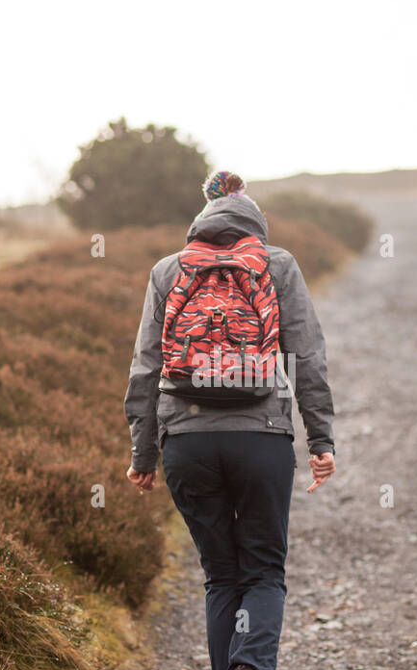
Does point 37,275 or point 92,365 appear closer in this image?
point 92,365

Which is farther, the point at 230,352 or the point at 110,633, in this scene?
the point at 110,633

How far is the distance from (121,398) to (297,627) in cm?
360

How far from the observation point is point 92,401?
30.0 ft

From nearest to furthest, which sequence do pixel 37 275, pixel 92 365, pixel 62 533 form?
pixel 62 533 → pixel 92 365 → pixel 37 275

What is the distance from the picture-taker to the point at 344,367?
1454 cm

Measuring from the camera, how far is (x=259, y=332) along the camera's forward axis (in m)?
4.14

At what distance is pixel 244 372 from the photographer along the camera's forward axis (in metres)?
4.06

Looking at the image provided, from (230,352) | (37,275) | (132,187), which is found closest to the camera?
(230,352)

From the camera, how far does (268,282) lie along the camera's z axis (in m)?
4.23

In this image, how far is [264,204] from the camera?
108 ft

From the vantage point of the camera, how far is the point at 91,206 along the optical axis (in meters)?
23.3

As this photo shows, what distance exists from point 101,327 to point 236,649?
785 centimetres

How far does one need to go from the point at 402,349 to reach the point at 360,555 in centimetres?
814

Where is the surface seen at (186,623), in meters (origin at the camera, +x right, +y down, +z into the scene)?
(-0.15, 1.93, 6.51)

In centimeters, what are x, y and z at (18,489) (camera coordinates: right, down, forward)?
(-121, 99, 633)

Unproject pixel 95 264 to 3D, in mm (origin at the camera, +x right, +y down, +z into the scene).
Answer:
(-1802, -1124, 16122)

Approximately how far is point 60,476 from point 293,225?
2045 centimetres

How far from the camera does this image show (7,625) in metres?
4.81

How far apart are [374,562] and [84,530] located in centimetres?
251

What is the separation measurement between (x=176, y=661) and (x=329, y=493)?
3.85m

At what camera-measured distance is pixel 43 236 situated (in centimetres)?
2996

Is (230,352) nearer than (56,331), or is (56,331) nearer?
(230,352)
